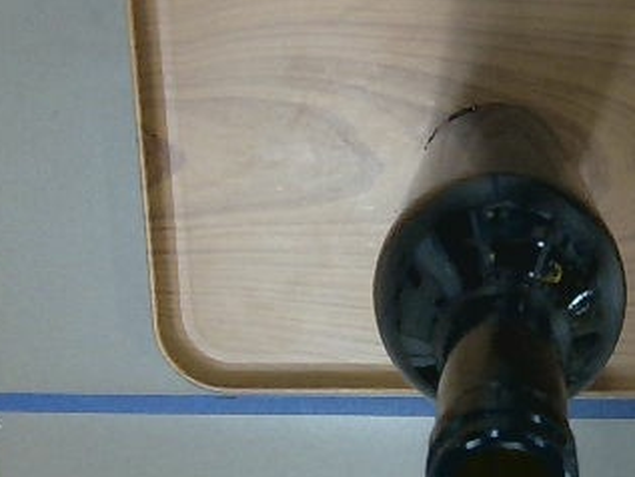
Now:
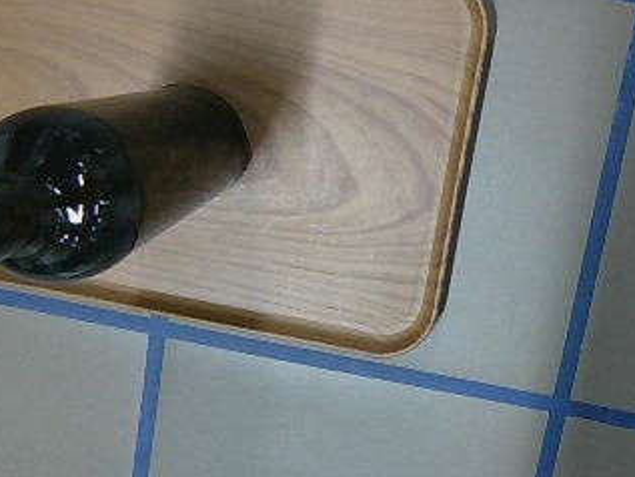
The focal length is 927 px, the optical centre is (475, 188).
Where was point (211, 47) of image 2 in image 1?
[505, 49]
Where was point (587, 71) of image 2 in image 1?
out of view
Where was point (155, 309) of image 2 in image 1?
hidden
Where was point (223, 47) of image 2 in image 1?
[520, 46]
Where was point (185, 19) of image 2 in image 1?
[467, 19]
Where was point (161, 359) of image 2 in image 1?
hidden
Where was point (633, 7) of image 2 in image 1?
out of view
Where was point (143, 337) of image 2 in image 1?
hidden
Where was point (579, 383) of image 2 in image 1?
out of view
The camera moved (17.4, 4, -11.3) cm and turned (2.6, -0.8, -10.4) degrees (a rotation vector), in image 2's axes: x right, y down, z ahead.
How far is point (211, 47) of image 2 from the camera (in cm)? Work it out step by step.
Same point in image 1: (505, 49)
Lens distortion: small
Without the rotation = (505, 49) rotated by (-2.6, 0.8, 10.4) degrees = (538, 100)
Shift in x = 538 − 211 = 327 px
Pixels from centre = 538 − 475 = 63 px
Depth = (focal length × move right − pixels from centre × move ahead) ÷ shift = (927 × 17.4 − 63 × (-11.3)) ÷ 327 = (16129.8 − (-711.9)) ÷ 327 = 16841.7 ÷ 327 = 51.5 cm
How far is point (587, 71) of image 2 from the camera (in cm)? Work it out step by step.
Same point in image 1: out of view, so can't triangulate
Depth ≈ 50.4 cm
